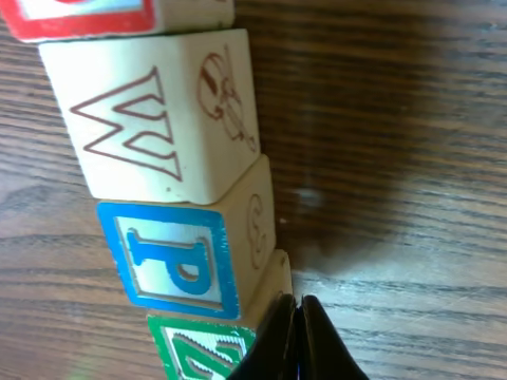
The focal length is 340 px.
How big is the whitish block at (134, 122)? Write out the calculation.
Actual size ~ 3.8 cm
Edge pixels: (68, 127), (256, 114)
Size in pixels = sqrt((256 - 68)**2 + (127 - 114)**2) = 188 px
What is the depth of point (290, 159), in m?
0.091
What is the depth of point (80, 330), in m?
0.151
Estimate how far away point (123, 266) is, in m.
0.079
